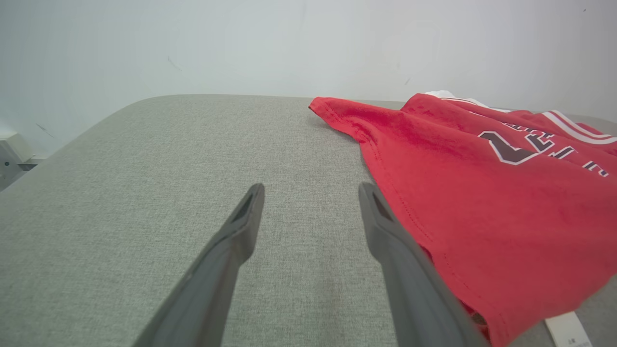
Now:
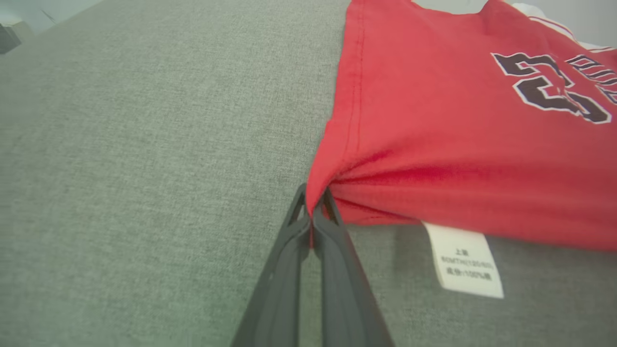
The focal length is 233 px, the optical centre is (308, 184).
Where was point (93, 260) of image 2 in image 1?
out of view
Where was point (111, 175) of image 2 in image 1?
[86, 317]
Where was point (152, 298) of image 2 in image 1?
out of view
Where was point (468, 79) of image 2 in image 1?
[383, 180]
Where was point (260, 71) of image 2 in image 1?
[212, 199]
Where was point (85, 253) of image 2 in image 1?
out of view
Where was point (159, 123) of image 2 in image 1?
[127, 262]
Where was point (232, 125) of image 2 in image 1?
[187, 256]
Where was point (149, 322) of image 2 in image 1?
out of view
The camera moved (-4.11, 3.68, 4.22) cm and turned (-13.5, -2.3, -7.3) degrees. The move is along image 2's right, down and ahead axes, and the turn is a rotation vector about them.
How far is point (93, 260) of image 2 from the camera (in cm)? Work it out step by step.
In image 1: out of view, so can't triangulate
Depth ≈ 10.2 cm
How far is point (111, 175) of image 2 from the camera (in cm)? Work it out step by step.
In image 1: (86, 317)
Lens distortion: too large to triangulate
Depth ≈ 12.0 cm
